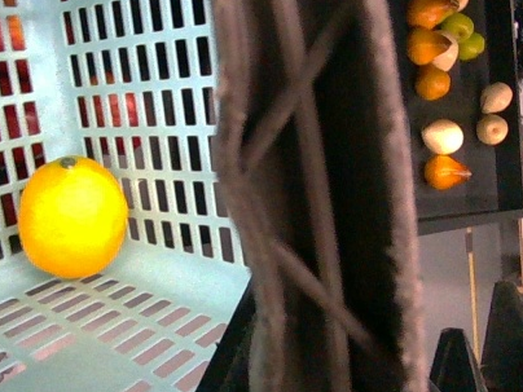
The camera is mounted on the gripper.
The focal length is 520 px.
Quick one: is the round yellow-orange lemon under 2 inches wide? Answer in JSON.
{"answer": false}

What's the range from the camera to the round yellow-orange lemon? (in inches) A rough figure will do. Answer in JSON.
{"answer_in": 12}

